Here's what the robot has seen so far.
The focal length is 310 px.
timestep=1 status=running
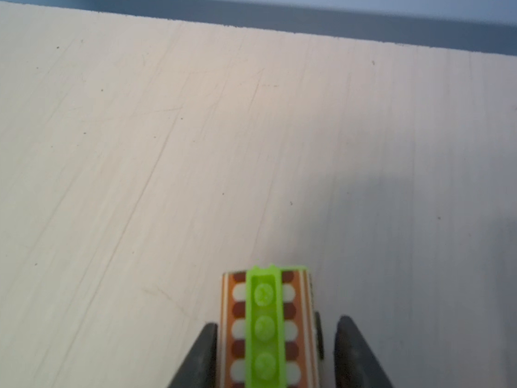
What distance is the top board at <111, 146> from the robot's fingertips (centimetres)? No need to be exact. 11 centimetres
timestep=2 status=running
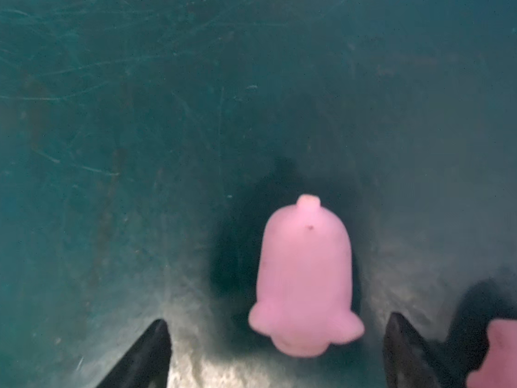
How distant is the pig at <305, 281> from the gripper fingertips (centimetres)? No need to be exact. 2 centimetres
